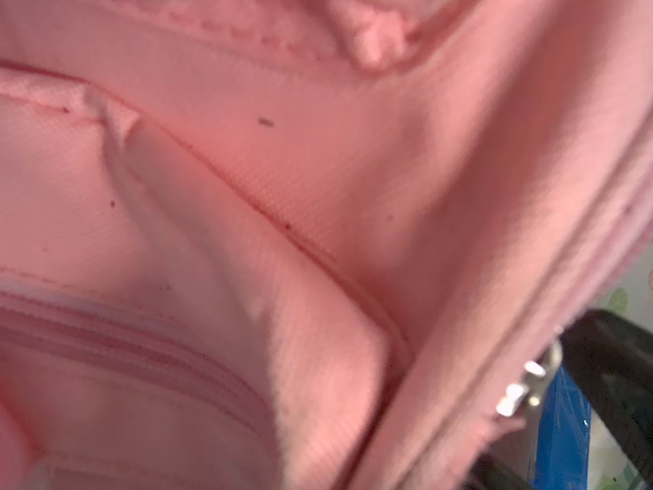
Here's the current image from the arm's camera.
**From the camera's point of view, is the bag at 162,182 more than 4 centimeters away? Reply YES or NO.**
YES

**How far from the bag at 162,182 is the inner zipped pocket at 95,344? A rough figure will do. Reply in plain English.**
I get 3 centimeters.

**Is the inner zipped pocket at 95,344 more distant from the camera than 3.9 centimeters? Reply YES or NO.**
YES

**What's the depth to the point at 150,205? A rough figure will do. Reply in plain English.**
Close to 7 centimeters.

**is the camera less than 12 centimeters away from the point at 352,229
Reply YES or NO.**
YES

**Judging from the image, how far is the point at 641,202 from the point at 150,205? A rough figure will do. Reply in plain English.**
Roughly 7 centimeters.

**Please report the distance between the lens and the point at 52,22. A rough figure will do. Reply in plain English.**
Estimated at 7 centimeters.

